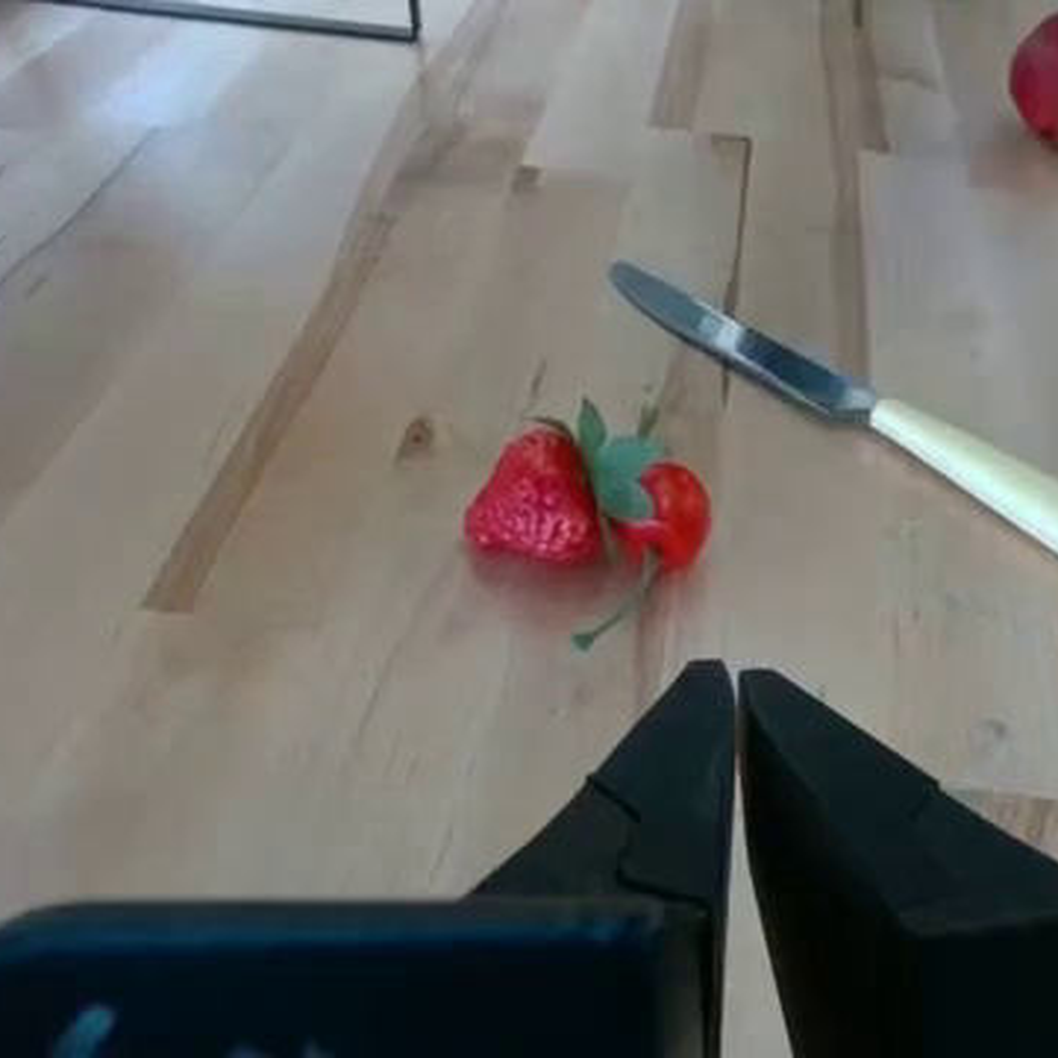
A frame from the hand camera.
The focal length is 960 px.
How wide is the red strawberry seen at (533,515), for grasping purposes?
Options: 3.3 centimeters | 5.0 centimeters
3.3 centimeters
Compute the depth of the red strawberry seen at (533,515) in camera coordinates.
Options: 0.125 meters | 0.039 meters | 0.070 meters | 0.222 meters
0.222 meters
